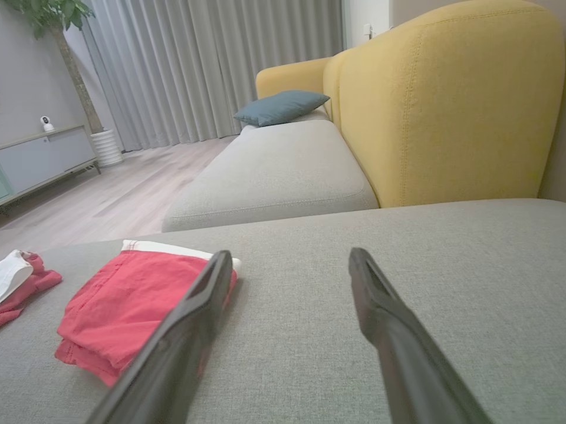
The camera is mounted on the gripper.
What depth would a depth sensor at the camera report for the neatly folded red garment @ 138,294 (centimeters)?
The neatly folded red garment @ 138,294 sits 30.4 cm from the camera.

Note to self: check how much farther the surface at 108,178 is from the camera than the surface at 335,239. Report lengths in centimeters.
Measured from the camera, the surface at 108,178 sits behind the surface at 335,239 by 235.5 cm.

What's the z-distance of the surface at 201,45 from the camera (centimeters)?
The surface at 201,45 has a depth from the camera of 349.2 cm.

Distance from camera to the surface at 32,69: does it exceed 130 cm? (yes/no)
yes

In this picture, how far from the camera is the surface at 62,305 (centimeters)?
The surface at 62,305 is at a depth of 38.2 cm.

What's the depth of the surface at 471,315 in this frame (centimeters)?
The range from the camera to the surface at 471,315 is 26.4 cm.

Estimate how far from the lens the surface at 550,374 is. Report lengths in centimeters.
Measured from the camera, the surface at 550,374 is 20.4 cm away.

